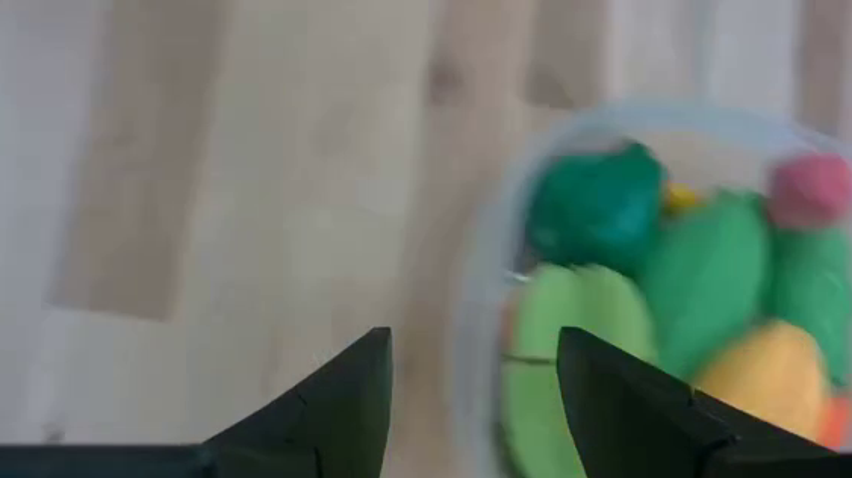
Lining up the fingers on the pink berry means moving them 122 millimetres to the right and 23 millimetres up.
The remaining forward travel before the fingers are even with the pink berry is 74 millimetres.
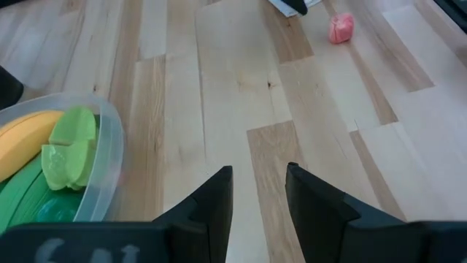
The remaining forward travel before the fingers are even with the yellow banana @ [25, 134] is 93 millimetres.
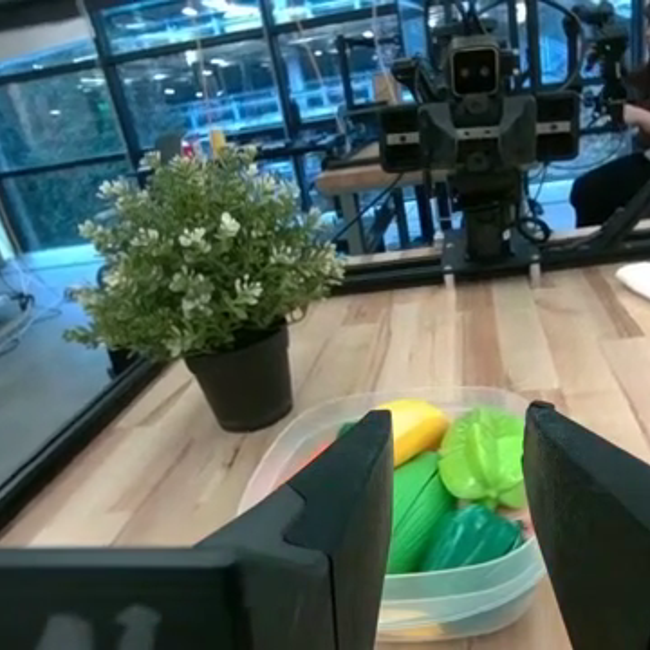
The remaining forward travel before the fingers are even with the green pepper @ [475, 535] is 124 millimetres.
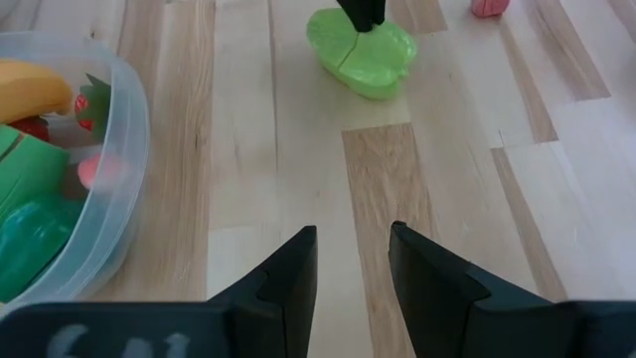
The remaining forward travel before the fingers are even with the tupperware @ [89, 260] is 29 millimetres.
